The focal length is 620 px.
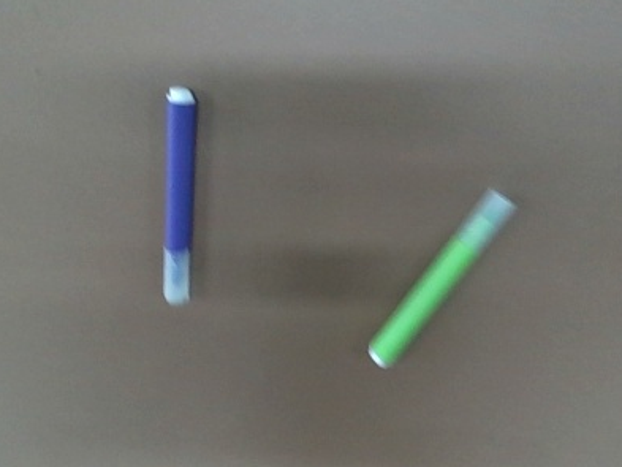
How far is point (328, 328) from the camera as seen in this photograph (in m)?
0.402

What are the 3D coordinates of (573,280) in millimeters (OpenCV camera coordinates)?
(161, 29, 377)

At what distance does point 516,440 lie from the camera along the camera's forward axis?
1.397ft

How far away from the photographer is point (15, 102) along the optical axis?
1.175 feet

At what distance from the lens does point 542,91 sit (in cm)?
33.6

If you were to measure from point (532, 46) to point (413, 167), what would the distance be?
87 millimetres

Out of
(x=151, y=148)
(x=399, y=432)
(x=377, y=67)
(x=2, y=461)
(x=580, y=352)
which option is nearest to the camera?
(x=377, y=67)

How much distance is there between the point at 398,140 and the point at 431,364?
15.4 centimetres

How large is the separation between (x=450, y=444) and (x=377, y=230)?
0.174 meters

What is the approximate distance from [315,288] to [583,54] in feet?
0.657

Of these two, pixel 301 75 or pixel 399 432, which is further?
pixel 399 432

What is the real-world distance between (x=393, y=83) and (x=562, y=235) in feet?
0.446

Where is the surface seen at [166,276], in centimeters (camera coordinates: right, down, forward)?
(-9.3, 2.8, 39.3)

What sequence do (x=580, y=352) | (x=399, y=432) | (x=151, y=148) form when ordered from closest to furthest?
(x=151, y=148) → (x=580, y=352) → (x=399, y=432)

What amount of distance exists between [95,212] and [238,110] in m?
0.113

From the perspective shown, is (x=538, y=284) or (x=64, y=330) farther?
(x=64, y=330)

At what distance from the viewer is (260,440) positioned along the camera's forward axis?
0.442 metres

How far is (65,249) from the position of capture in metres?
0.393

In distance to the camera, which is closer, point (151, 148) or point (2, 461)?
point (151, 148)

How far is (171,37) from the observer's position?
0.339 meters

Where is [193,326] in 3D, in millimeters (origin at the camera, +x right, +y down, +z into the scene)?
(-79, 63, 408)

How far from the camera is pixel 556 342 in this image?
1.294 feet

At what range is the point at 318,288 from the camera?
1.283 ft
